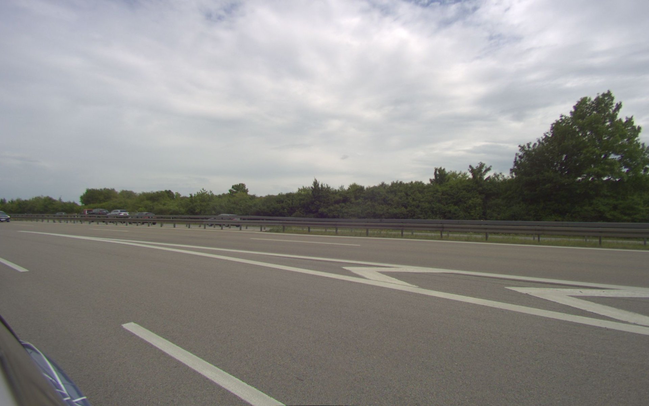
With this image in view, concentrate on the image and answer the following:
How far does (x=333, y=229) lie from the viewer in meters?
19.5

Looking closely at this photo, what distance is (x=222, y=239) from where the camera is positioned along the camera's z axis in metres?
17.4

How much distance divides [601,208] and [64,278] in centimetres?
3489

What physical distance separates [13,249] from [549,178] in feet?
120

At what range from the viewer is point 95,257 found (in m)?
10.6

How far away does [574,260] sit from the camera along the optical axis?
9.13 metres

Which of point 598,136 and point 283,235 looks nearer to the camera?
point 283,235

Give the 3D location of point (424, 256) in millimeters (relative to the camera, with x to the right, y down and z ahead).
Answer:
(3155, 1593, 10128)

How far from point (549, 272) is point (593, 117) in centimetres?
2897

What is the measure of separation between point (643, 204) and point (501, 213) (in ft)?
32.6

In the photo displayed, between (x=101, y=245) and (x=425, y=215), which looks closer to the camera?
(x=101, y=245)

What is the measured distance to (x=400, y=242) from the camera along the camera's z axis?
49.6 ft

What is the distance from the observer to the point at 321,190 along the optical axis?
4413cm

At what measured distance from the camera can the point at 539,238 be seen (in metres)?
16.5

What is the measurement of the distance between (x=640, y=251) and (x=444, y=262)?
800cm

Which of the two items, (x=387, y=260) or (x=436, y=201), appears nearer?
(x=387, y=260)

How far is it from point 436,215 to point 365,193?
31.8 ft

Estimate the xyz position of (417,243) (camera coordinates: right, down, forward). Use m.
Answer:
(4.32, 1.75, 14.77)

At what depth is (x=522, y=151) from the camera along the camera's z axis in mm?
32709

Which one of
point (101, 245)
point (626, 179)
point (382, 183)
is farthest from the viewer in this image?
point (382, 183)

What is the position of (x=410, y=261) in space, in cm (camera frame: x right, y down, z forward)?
(248, 156, 918)

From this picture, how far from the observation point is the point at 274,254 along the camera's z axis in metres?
10.6

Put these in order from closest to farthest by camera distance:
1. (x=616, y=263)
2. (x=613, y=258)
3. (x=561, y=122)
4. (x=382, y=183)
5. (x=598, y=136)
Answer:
1. (x=616, y=263)
2. (x=613, y=258)
3. (x=598, y=136)
4. (x=561, y=122)
5. (x=382, y=183)
